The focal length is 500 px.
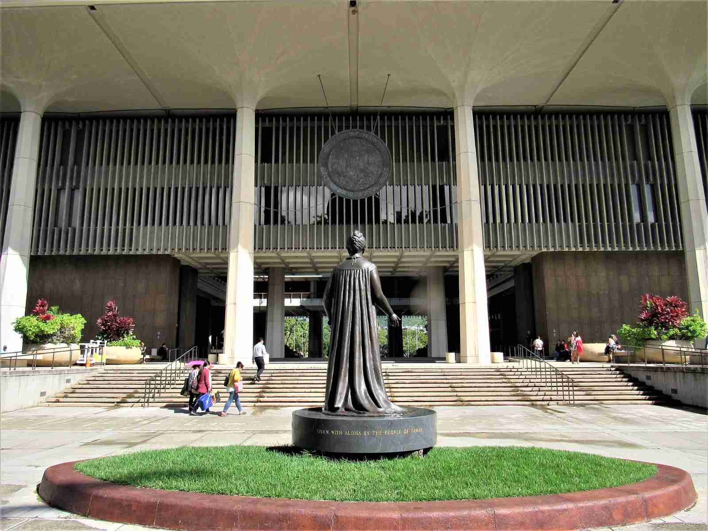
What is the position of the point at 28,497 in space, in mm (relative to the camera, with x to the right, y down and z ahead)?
(-3389, 2417, 5215)

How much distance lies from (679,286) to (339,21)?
22.6 meters

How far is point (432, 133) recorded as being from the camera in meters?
28.5

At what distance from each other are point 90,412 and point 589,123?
27740 millimetres

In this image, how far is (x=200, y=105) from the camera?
27.2 metres

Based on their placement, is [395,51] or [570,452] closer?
[570,452]

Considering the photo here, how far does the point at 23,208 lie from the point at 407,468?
25.6 m

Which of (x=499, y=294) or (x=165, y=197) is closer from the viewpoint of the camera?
(x=165, y=197)

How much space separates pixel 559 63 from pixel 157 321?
2447 centimetres

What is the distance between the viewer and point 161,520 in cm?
426

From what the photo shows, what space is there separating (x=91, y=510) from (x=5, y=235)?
24.1 metres

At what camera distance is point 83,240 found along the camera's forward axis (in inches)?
1053

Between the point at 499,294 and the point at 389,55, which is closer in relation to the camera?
the point at 389,55

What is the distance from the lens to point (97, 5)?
20297mm

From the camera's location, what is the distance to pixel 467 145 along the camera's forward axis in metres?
24.2

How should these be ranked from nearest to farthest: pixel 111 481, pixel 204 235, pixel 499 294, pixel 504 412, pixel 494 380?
pixel 111 481
pixel 504 412
pixel 494 380
pixel 204 235
pixel 499 294

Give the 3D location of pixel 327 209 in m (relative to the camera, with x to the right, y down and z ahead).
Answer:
(-1.46, -3.05, 27.30)

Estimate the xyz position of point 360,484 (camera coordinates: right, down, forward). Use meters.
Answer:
(0.06, 2.09, 4.77)

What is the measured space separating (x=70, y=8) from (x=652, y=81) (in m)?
26.2

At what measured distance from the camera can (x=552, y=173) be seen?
2747 centimetres

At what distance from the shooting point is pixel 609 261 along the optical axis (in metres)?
28.0

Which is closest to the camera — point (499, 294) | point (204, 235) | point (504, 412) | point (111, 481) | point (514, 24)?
point (111, 481)

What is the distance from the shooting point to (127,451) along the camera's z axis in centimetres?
775
